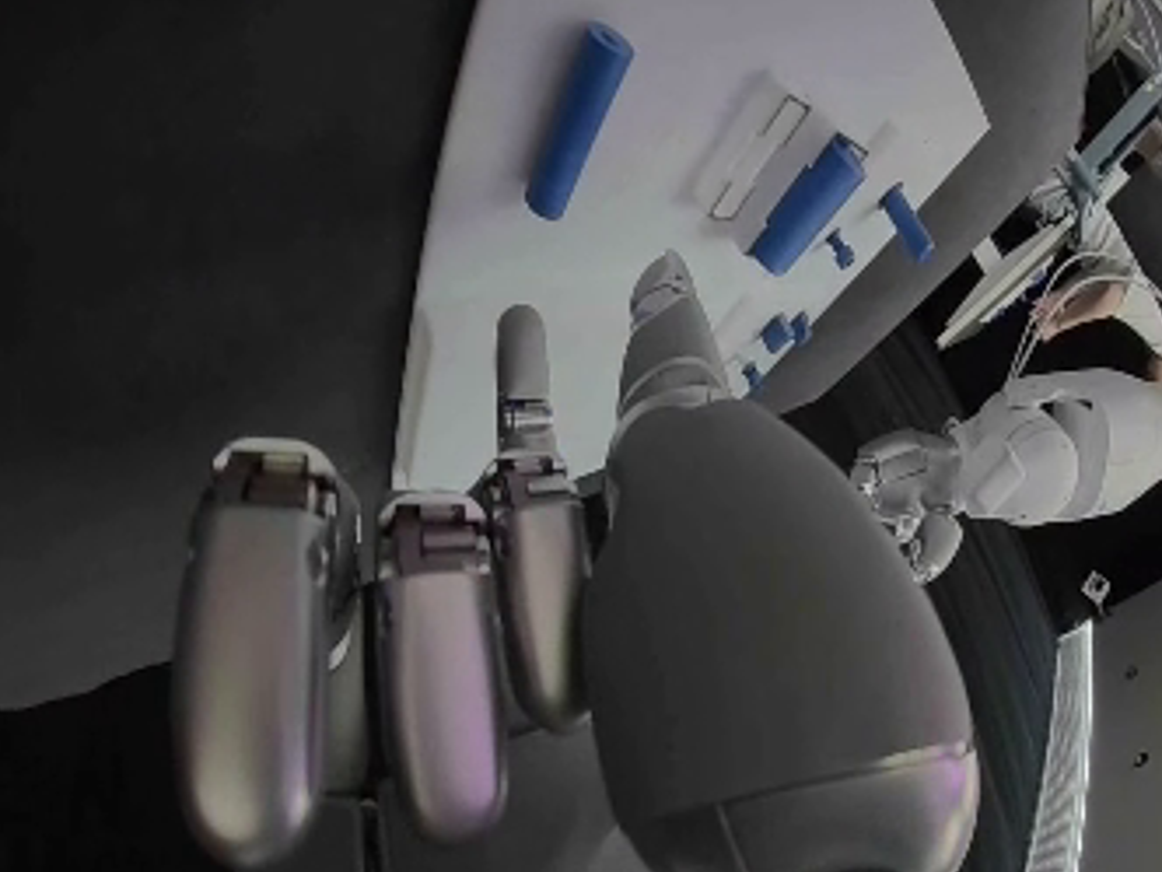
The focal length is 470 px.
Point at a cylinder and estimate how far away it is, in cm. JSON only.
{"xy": [582, 120], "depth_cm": 11.9}
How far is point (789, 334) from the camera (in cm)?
34.8
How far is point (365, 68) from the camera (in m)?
0.093
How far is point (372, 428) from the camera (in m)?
0.207
